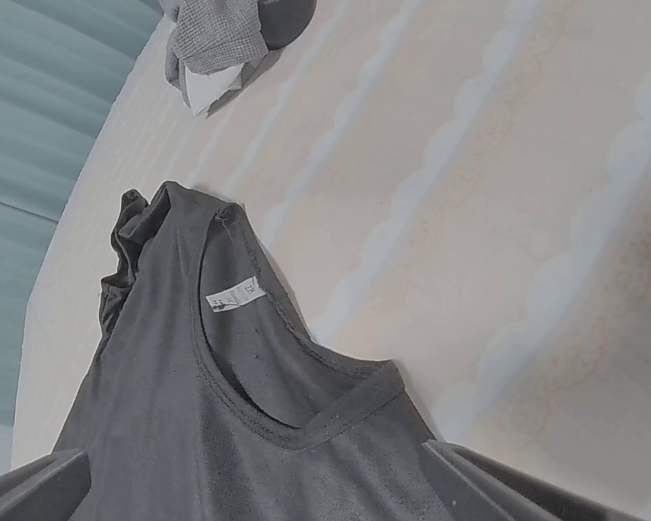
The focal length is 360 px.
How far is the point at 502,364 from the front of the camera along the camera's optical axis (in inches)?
4.90

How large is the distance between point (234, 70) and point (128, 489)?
1.235ft

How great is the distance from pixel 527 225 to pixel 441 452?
9.1 centimetres

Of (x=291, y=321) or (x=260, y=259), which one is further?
(x=260, y=259)

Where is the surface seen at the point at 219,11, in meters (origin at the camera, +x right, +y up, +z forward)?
(-0.079, 0.211, 0.259)

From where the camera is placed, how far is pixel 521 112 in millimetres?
146

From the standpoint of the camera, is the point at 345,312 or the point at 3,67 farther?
the point at 3,67

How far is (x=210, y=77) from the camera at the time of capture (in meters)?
0.31

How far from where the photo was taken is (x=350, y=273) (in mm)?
181

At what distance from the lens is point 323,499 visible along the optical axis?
0.14 meters

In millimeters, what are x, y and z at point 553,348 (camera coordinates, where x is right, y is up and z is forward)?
(79, -29, 115)

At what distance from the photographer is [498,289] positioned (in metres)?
0.13

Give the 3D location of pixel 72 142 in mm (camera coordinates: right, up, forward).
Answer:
(-1015, 504, 1211)

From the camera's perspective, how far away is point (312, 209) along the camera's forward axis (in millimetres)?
212

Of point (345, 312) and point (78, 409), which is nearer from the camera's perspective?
point (345, 312)

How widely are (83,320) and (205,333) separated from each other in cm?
37.0

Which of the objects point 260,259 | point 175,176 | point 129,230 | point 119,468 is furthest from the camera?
point 175,176

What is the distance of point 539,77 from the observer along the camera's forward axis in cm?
14.3

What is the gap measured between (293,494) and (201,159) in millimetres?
299

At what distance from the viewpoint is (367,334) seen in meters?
0.16

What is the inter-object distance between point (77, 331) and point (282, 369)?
0.46 m

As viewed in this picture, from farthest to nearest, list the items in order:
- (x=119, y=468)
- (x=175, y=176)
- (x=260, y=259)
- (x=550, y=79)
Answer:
(x=175, y=176) → (x=119, y=468) → (x=260, y=259) → (x=550, y=79)
